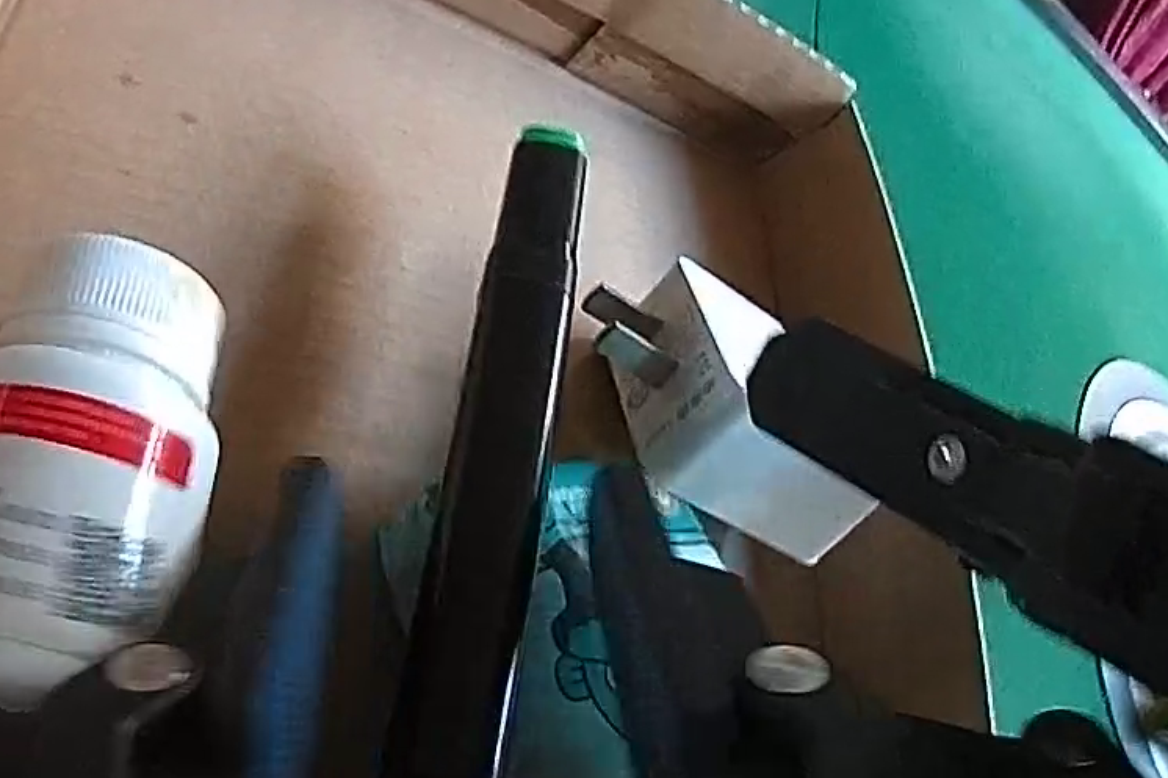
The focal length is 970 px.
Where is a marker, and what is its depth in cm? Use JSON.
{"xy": [439, 775], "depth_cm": 9.6}
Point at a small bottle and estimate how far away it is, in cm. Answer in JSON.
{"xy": [64, 507], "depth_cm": 9.4}
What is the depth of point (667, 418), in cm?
16.0
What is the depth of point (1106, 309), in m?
0.36
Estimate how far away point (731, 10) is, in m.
0.22
